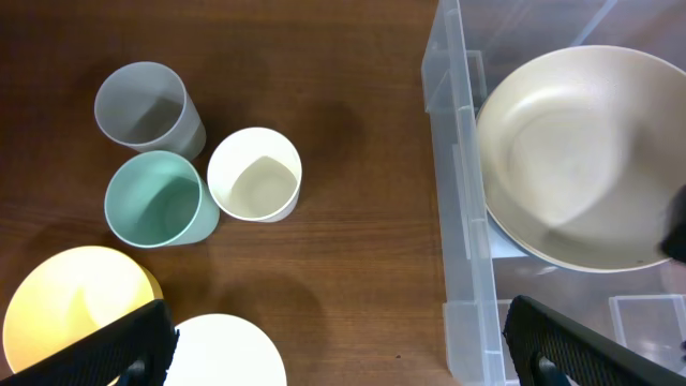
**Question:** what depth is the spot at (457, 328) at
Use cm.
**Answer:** Approximately 30.7 centimeters.

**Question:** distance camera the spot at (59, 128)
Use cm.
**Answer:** That's 37.2 centimeters.

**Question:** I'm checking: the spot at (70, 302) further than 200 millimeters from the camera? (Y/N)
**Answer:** Y

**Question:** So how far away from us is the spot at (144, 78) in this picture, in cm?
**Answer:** Somewhere near 31.2 centimeters.

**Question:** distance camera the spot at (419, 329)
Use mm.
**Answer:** That's 339 millimeters.

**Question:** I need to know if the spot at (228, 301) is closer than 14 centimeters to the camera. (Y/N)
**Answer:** N

